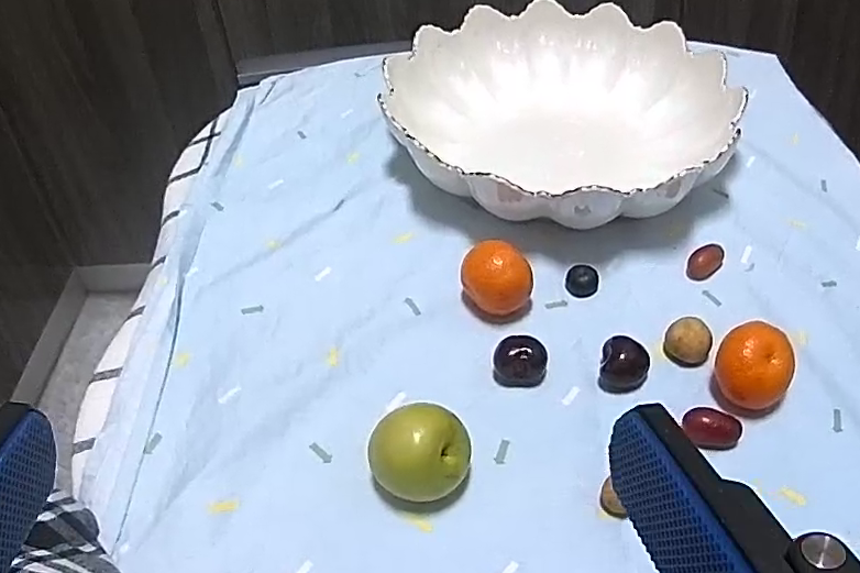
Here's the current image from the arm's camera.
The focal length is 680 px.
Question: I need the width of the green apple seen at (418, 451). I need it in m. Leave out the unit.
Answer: 0.049

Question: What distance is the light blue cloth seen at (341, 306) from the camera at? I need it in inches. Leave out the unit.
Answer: 16.7

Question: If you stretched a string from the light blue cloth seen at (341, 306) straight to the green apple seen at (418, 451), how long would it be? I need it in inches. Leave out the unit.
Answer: 5.7

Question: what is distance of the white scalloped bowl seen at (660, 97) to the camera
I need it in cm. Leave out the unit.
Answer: 52.6

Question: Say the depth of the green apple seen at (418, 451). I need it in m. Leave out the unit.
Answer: 0.293

